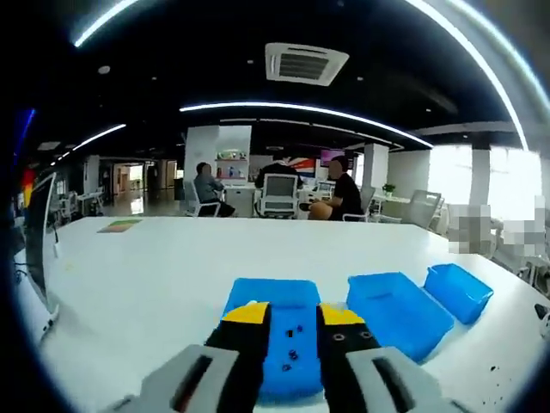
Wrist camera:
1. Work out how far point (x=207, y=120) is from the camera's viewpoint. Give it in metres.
3.801 m
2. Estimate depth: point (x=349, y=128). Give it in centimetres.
439.0 cm
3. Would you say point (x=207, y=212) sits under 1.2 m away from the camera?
no
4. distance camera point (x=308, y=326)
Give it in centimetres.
23.5 cm
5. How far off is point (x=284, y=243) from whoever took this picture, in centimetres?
56.9 cm
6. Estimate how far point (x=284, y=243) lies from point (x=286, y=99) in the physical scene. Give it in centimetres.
351.3 cm
